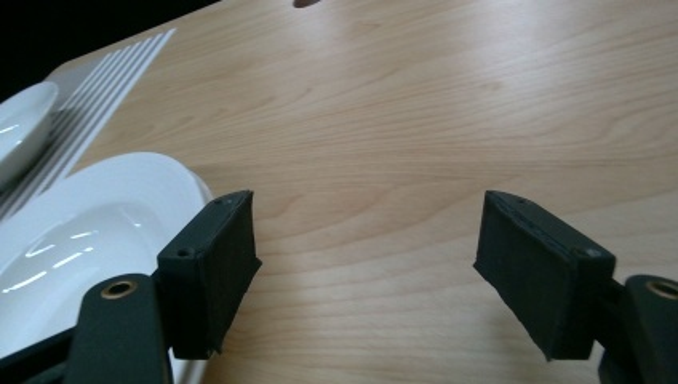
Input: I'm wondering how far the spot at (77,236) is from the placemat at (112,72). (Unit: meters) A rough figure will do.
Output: 0.36 meters
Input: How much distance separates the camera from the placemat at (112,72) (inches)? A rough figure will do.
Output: 19 inches
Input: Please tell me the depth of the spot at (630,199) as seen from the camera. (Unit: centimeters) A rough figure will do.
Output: 13 centimeters
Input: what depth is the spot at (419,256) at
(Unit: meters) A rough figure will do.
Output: 0.15 meters
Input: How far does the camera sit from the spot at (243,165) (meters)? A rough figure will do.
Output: 0.23 meters
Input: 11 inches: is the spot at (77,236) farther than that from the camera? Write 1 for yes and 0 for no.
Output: 0
